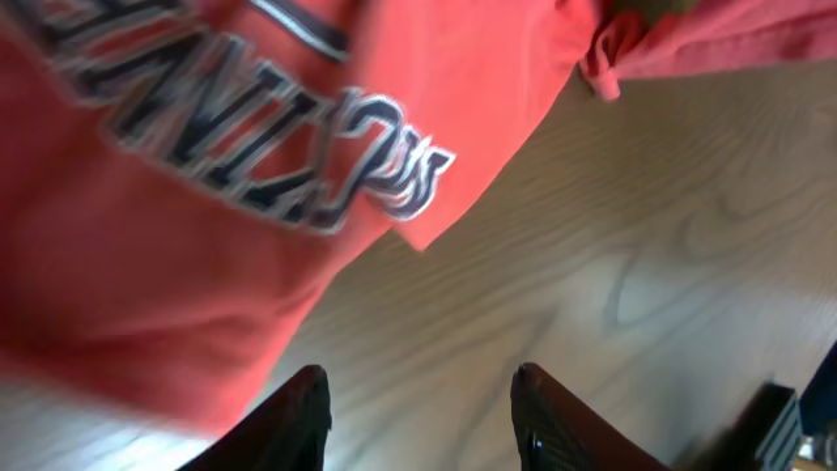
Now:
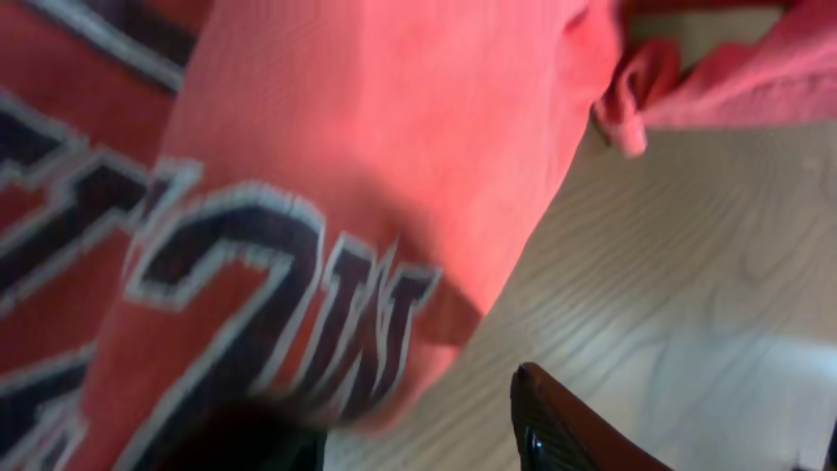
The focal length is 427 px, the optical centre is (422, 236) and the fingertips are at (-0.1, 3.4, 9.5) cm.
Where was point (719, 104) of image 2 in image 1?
[665, 57]
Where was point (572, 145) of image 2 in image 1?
[553, 93]
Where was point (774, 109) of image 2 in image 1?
[710, 65]
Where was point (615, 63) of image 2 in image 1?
[593, 30]
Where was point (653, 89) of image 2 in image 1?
[620, 49]
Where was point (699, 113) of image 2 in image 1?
[649, 65]
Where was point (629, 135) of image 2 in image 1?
[605, 86]
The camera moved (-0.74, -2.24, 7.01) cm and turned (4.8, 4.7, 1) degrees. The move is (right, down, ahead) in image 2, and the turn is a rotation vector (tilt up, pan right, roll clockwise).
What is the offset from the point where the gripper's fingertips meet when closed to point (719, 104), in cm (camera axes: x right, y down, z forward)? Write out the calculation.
In image 1: (665, 57)
Lens distortion: small
Without the rotation = (665, 57) rotated by (-4.8, -4.7, -1) degrees = (612, 100)
Shift in x = 612 - 719 = -107 px
Pixels from centre = 612 - 422 = 190 px
Depth = (focal length × move right - pixels from centre × move ahead) / shift = (427 × (-0.74) - 190 × 7.01) / (-107) = (-315.98 - 1331.9) / (-107) = -1647.88 / (-107) = 15.4 cm
Right of the camera ≈ 10.9 cm
Down from the camera ≈ -4.9 cm
Offset = (right, down, depth) - fingertips = (10.9, -4.9, 15.4) - (-0.1, 3.4, 9.5) = (11.0, -8.3, 5.9) cm
Between the fingers? no
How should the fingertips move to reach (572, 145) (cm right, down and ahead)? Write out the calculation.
In image 1: (553, 93)
Lens distortion: small
Without the rotation = (553, 93) rotated by (-4.8, -4.7, -1) degrees = (511, 132)
Shift in x = 511 - 572 = -61 px
Pixels from centre = 511 - 422 = 89 px
Depth = (focal length × move right - pixels from centre × move ahead) / shift = (427 × (-0.74) - 89 × 7.01) / (-61) = (-315.98 - 623.89) / (-61) = -939.87 / (-61) = 15.4 cm
Right of the camera = (x - centre x) × depth / focal length = (572 - 422) × 15.4 / 427 = 5.4 cm
Down from the camera = (y - centre y) × depth / focal length = (145 - 236) × 15.4 / 427 = -3.3 cm
Offset = (right, down, depth) - fingertips = (5.4, -3.3, 15.4) - (-0.1, 3.4, 9.5) = (5.5, -6.7, 5.9) cm
Between the fingers? no
